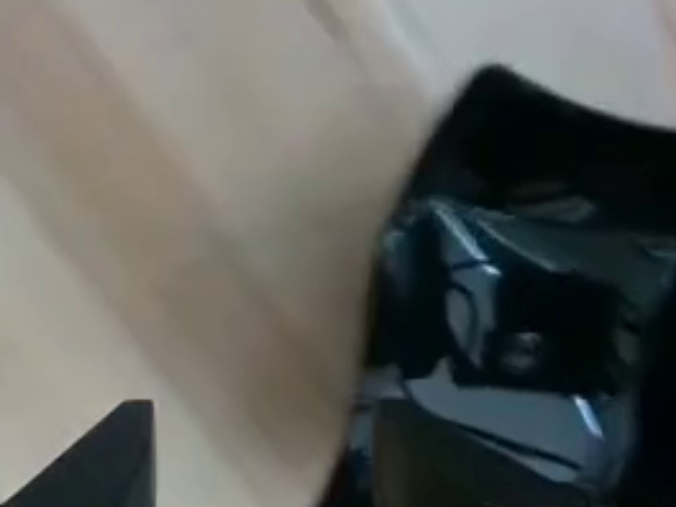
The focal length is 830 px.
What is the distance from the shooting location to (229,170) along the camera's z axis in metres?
0.150

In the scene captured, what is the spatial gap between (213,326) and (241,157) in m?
0.031

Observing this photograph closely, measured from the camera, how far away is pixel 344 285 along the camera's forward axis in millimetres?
158

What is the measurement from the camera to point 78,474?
3.06 inches

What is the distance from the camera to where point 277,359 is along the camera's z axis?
0.157 metres

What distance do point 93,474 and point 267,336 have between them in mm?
79

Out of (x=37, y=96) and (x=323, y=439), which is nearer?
(x=37, y=96)

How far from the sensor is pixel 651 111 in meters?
0.167

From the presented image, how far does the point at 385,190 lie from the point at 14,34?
0.071m

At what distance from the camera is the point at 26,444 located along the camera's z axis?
0.148m

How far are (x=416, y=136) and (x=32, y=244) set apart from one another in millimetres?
72

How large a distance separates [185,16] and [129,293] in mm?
50

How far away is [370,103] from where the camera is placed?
0.154 meters

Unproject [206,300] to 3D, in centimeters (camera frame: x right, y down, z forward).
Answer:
(-2.4, 0.9, 15.2)

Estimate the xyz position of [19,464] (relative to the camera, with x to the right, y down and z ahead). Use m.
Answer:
(-0.060, 0.040, 0.148)

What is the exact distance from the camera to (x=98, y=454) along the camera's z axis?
0.083 metres

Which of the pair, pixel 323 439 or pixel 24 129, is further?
pixel 323 439

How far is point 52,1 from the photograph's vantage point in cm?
13.9

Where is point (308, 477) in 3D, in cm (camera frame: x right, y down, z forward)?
(-0.6, 4.4, 16.2)

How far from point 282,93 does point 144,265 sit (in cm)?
3.9
